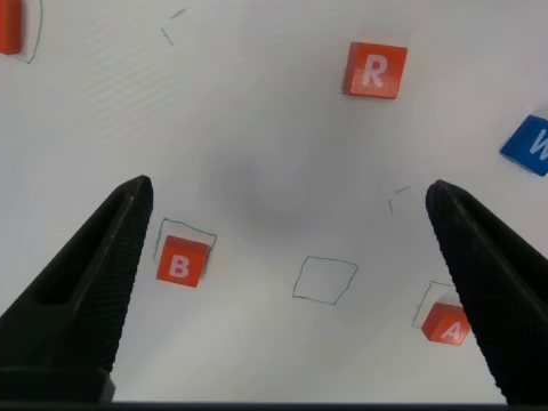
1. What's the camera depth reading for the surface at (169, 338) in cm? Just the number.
29.6
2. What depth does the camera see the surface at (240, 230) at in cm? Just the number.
26.4
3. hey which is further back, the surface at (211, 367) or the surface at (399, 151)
surface at (211, 367)
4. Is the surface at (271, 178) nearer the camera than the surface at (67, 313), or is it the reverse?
surface at (67, 313)
